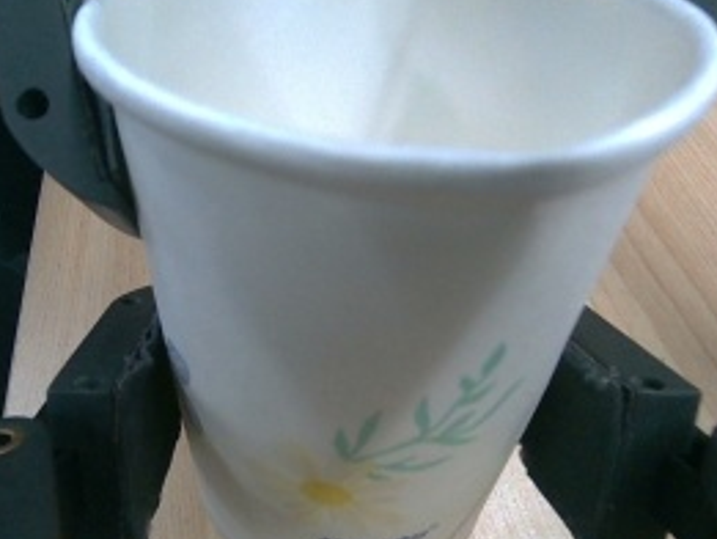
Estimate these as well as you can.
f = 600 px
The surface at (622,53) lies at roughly 3 inches from the camera.
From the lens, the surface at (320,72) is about 3 inches away.
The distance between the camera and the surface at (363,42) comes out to 3 inches.
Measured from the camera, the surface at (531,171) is 2 inches away.
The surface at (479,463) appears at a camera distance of 3 inches.
